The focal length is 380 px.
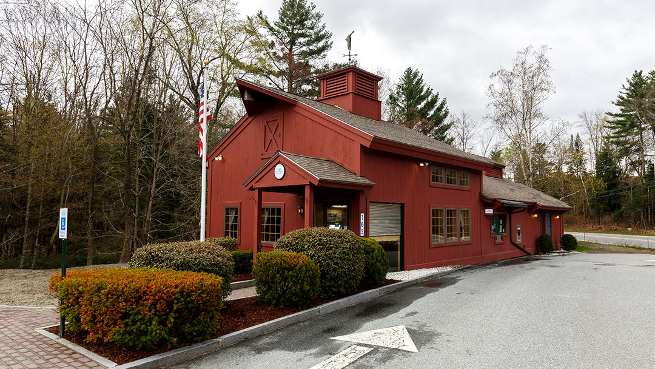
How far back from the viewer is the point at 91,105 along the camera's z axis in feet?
54.5

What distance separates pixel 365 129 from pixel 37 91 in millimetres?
13914

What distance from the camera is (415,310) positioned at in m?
7.21

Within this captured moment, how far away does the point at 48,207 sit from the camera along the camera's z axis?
56.2ft

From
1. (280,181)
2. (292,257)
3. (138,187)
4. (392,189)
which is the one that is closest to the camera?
(292,257)

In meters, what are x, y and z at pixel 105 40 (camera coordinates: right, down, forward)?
(-8.89, -5.75, 15.12)

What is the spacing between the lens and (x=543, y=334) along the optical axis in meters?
5.60

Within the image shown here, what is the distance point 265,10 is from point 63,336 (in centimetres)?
2589

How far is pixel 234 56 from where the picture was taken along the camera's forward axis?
69.9 ft

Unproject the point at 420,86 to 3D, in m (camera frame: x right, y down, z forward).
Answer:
(7.88, -8.29, 31.89)

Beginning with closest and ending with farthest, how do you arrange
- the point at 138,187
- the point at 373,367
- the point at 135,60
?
the point at 373,367 < the point at 135,60 < the point at 138,187

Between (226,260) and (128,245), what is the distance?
1339 cm

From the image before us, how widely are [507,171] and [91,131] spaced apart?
134 feet

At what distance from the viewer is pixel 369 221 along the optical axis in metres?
10.7

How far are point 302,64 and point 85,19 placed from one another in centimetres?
1360

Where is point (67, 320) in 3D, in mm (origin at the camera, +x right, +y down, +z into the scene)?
(-3517, 1830, 5090)

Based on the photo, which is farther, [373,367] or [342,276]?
[342,276]

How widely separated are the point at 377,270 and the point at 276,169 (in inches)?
141

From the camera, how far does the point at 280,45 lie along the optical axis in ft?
85.9

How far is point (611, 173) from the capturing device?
139 feet

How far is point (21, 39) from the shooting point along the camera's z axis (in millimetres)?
15055

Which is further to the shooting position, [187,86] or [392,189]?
[187,86]

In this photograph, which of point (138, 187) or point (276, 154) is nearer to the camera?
point (276, 154)
